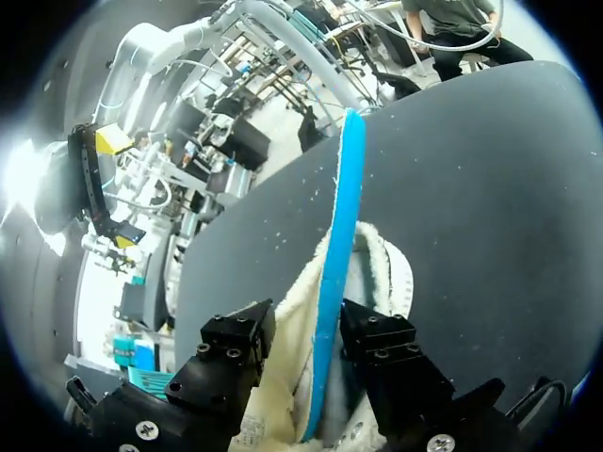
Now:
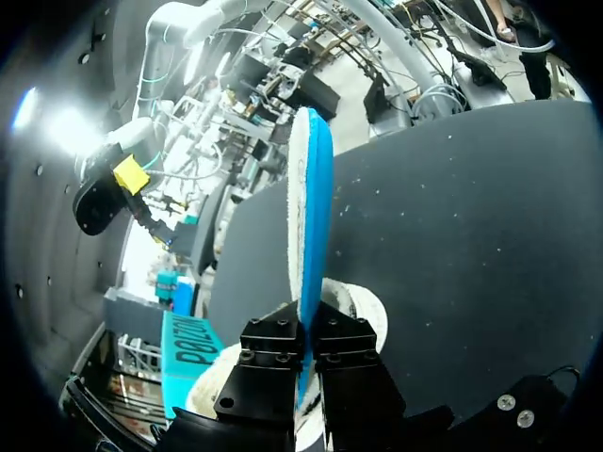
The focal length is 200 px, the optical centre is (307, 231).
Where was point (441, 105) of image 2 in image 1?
hidden
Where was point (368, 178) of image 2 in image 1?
[331, 164]
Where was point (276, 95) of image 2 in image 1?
[210, 143]
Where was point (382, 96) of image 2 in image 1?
[313, 128]
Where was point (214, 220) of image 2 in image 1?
[162, 276]
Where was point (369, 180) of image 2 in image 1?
[333, 164]
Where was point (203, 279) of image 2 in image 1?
[161, 338]
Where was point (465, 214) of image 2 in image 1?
[426, 156]
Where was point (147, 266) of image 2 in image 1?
[102, 337]
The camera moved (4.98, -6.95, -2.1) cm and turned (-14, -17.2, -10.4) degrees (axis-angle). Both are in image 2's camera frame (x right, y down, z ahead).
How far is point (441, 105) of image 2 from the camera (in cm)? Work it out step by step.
In image 1: hidden, so can't triangulate
Depth: about 63.2 cm
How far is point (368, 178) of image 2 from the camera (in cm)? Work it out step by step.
In image 1: (331, 164)
Lens distortion: small
With the camera's turn undone = (331, 164) rotated by (14, 17.2, 10.4) degrees = (424, 106)
Parallax in y = 106 - 178 = -72 px
Pixels from centre = 106 - 231 = -125 px
Depth = (focal length * move down - pixels from centre * move ahead) / parallax = (200 * (-6.95) - (-125) * (-2.1)) / (-72) = (-1390 - 262.5) / (-72) = -1652.5 / (-72) = 23.0 cm
